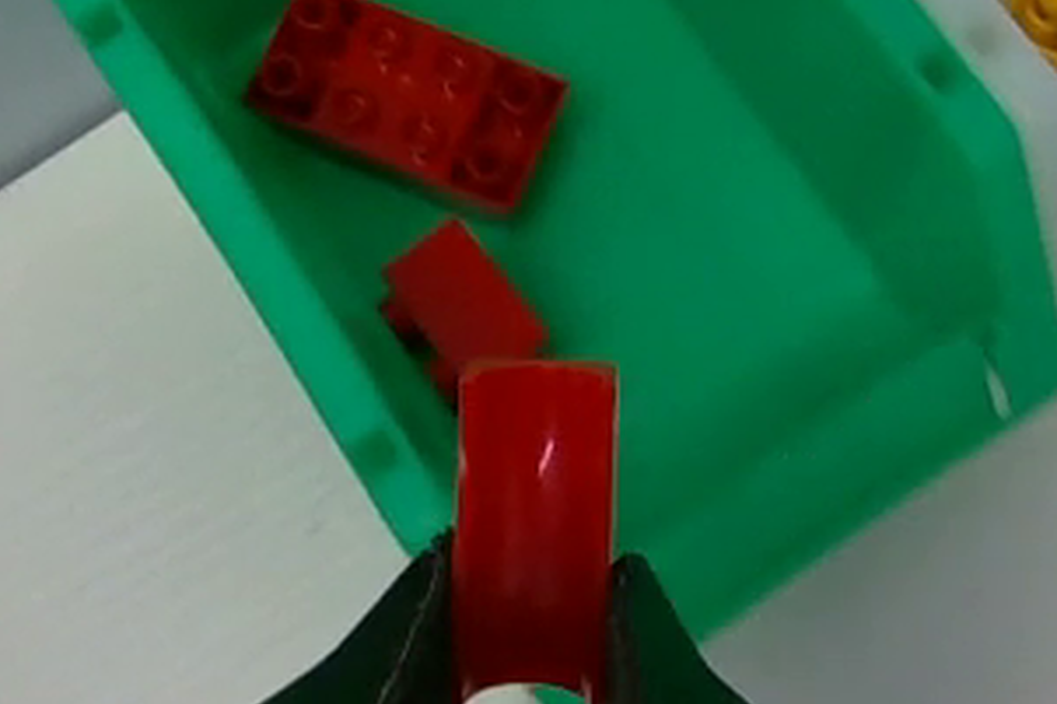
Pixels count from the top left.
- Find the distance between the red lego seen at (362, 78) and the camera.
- About 29.1 cm
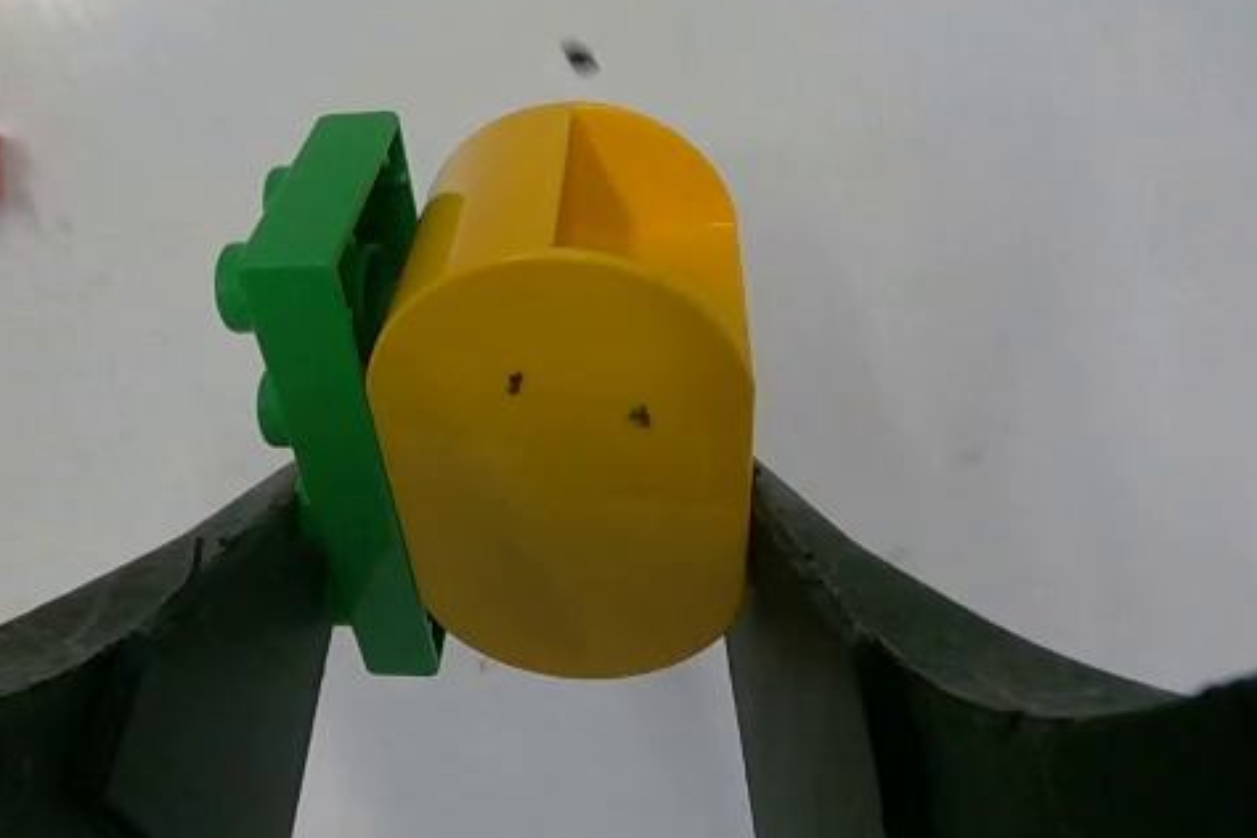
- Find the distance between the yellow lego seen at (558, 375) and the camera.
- About 10.1 cm
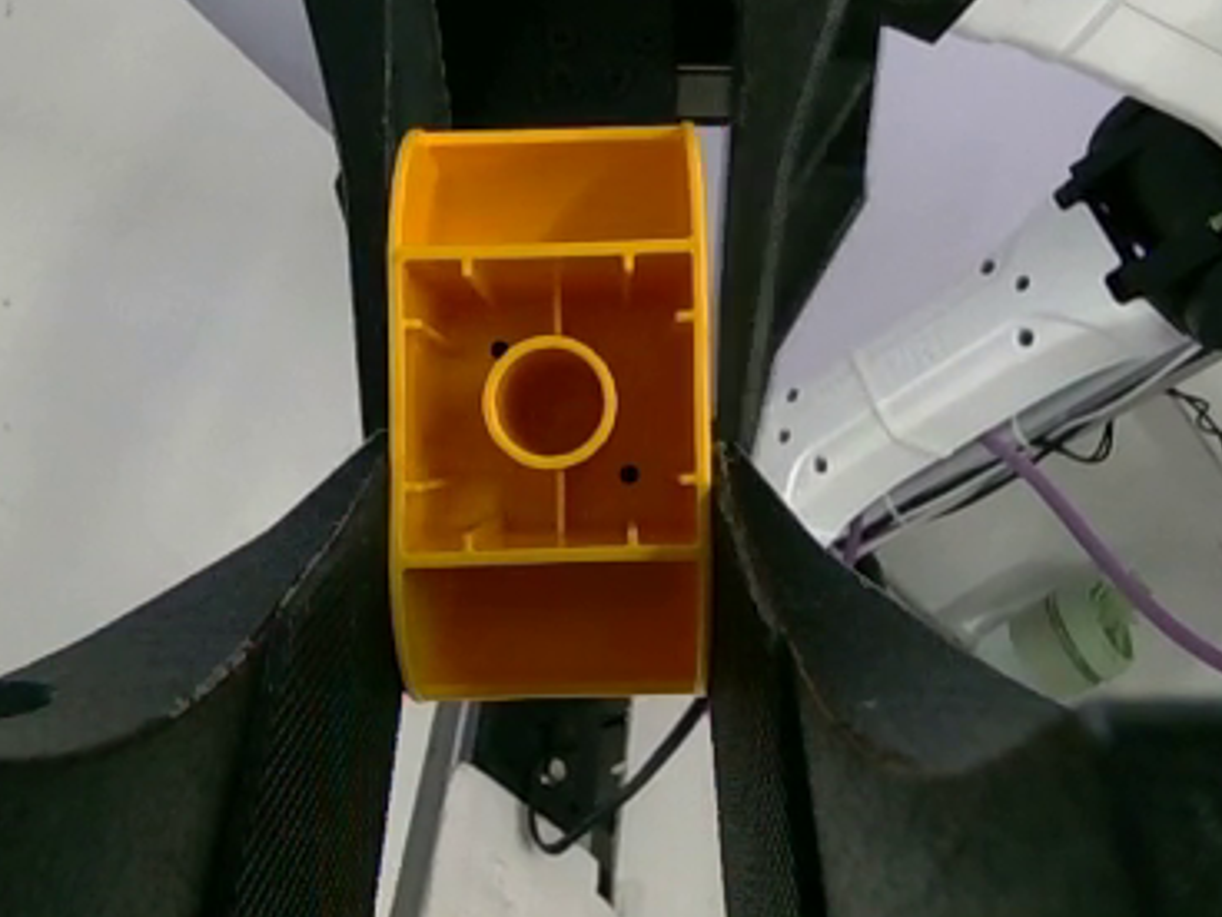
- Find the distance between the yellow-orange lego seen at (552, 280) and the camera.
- About 13.1 cm
